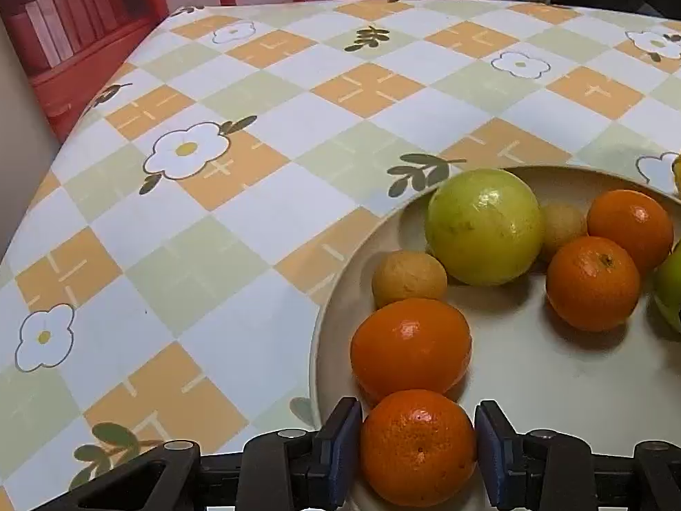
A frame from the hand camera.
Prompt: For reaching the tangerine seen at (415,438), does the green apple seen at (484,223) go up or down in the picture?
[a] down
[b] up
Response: [a]

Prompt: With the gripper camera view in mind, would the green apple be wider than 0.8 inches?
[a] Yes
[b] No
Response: [a]

